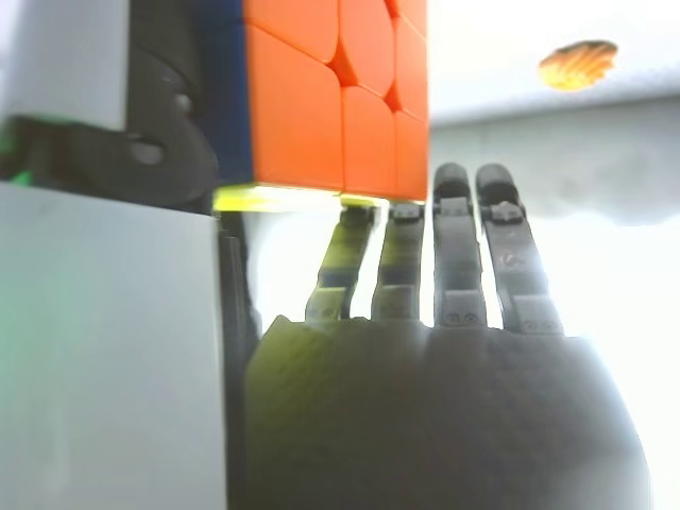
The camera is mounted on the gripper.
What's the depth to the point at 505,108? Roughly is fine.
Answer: Around 36 centimeters
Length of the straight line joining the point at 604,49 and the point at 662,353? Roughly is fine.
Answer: Around 27 centimeters
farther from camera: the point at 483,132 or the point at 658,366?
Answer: The point at 483,132
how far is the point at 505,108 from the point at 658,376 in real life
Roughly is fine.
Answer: Around 31 centimeters
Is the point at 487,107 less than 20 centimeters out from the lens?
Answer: No
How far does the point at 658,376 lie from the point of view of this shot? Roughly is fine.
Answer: Around 30 centimeters
